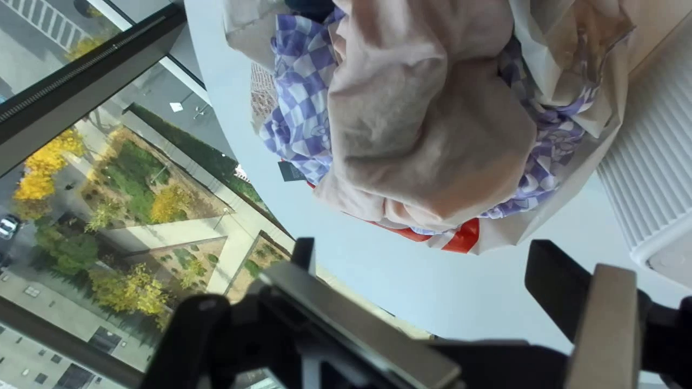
Q1. Does point (133,74) or point (544,55) sit farther from the camera?
A1. Point (133,74)

Q2. Range to point (481,88)?
A2. 0.273 m

Q3. How far does point (624,91) sit from point (274,337)?
A3. 0.327 m

Q4. Estimate depth: point (560,14).
A4. 0.258 m

Q5. From the camera, how far is point (274,337)?
A5. 0.111 m

Q6. What distance is there between point (311,81) and point (481,88)?
A6. 0.131 m

Q7. Estimate the camera's range to point (624,91).
A7. 0.306 m

